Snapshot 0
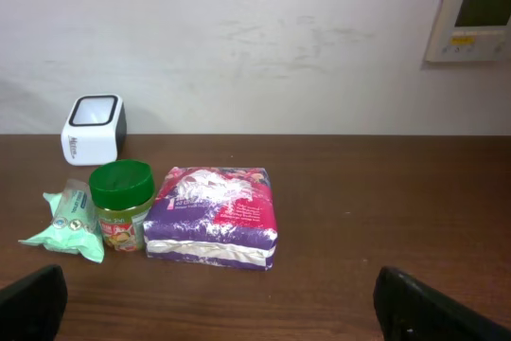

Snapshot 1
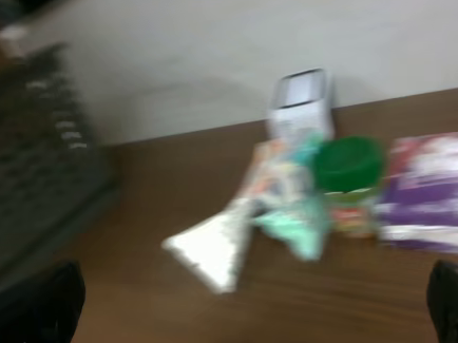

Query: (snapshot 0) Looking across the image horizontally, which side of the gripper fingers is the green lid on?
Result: left
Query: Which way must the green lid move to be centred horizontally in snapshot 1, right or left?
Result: left
